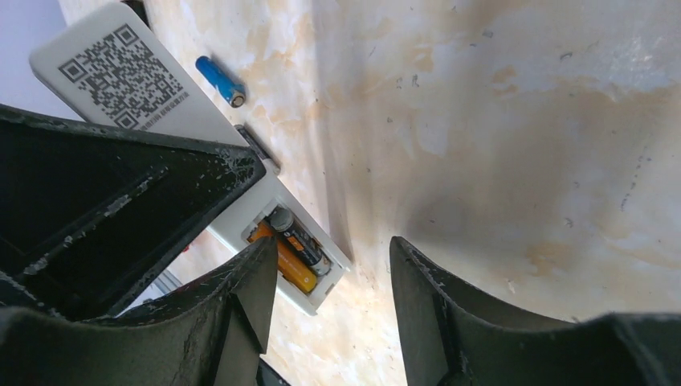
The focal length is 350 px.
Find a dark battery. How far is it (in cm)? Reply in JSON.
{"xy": [284, 224], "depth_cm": 15.5}
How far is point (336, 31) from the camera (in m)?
0.141
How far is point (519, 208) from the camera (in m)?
0.112
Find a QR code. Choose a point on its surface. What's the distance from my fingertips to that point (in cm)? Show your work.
Where the fingertips would meet: at (331, 243), depth ~ 14.9 cm
QR code: at (116, 71), depth ~ 11.0 cm
Ahead = object depth - fingertip depth = 11.0 - 14.9 = -3.9 cm
Right of the fingertips ~ -6.8 cm
Down from the fingertips ~ -6.0 cm
Straight-line distance = sqrt(ahead**2 + right**2 + down**2) = sqrt((-3.9)**2 + (-6.8)**2 + (-6.0)**2) = 9.9 cm
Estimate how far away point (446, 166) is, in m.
0.126
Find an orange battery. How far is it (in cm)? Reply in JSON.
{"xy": [296, 273], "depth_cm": 16.2}
